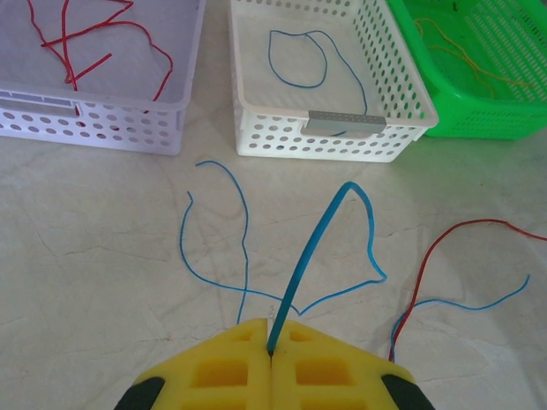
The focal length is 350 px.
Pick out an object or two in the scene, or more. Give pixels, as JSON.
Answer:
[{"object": "blue cable", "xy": [296, 62]}]

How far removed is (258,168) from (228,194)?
49 mm

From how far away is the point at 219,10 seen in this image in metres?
0.504

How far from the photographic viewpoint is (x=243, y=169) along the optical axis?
1.233 ft

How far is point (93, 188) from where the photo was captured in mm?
327

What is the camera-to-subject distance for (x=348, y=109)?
45.6 cm

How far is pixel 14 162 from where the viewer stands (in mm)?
322

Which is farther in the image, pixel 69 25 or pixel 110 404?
pixel 69 25

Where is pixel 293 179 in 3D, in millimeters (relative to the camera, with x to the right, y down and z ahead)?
(22, -28, 384)

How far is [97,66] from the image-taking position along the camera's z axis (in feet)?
1.312

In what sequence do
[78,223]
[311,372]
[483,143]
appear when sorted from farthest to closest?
[483,143], [78,223], [311,372]

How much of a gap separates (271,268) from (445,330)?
18.0 centimetres

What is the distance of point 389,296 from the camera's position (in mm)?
339

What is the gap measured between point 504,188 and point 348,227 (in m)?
0.241

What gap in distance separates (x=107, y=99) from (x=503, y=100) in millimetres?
399

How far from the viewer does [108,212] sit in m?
0.318

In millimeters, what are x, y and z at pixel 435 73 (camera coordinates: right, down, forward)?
(176, -143, 377)
